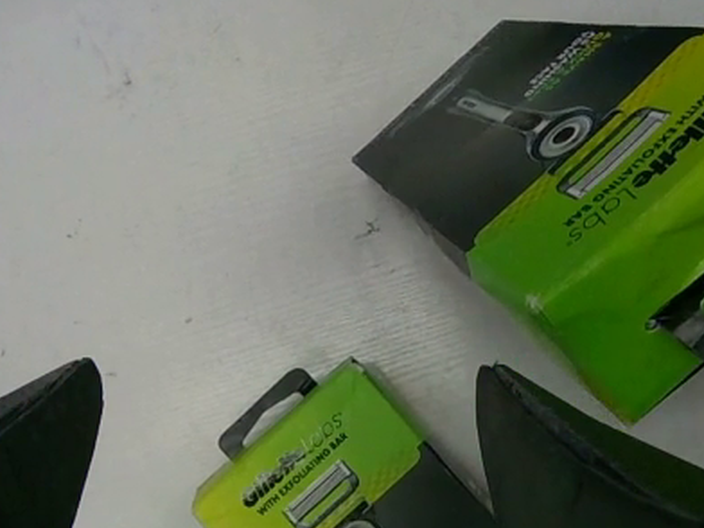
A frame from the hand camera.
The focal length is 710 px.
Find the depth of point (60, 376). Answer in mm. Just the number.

128

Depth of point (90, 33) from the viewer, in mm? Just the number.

416

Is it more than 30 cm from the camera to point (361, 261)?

Yep

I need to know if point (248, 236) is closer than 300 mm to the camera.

Nope

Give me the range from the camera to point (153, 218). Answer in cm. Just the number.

38.7

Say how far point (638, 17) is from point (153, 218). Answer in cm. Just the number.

27.2

